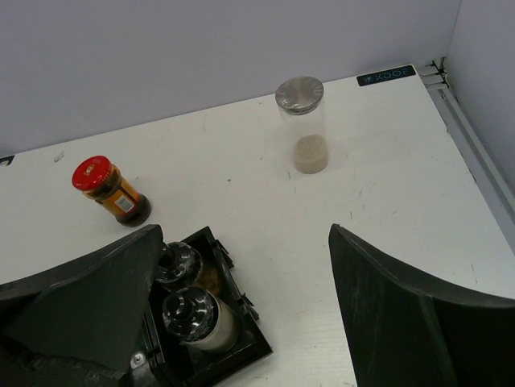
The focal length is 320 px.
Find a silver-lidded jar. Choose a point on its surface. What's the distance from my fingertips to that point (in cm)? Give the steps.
Where the fingertips would meet: at (244, 233), depth ≈ 14.9 cm
Silver-lidded jar: at (197, 318), depth ≈ 33.6 cm
Forward = object depth − fingertip depth = 33.6 − 14.9 = 18.7 cm
Right of the fingertips ≈ -5.8 cm
Down from the fingertips ≈ 11.1 cm
Distance = √(forward² + right² + down²) = √(18.7² + (-5.8)² + 11.1²) = 22.5 cm
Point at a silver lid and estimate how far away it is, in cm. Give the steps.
Position in the image: (299, 96)
Edge pixels: (275, 95), (323, 95)
Size in pixels = 323 − 275 = 48 px
Physical size ≈ 6.7 cm
Depth = focal length × physical size ÷ size in pixels = 320 × 6.7 ÷ 48 = 44.7 cm
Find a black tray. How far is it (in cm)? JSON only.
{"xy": [179, 366], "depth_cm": 38.9}
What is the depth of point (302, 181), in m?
0.55
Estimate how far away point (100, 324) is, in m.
0.09
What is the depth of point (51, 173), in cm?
73.4
